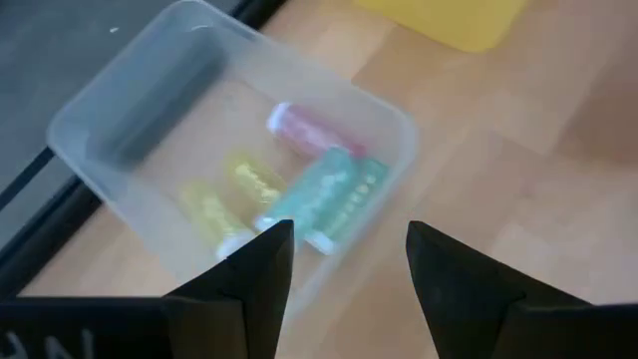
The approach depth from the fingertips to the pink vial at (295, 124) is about 0.119 m.
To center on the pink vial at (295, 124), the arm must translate left.
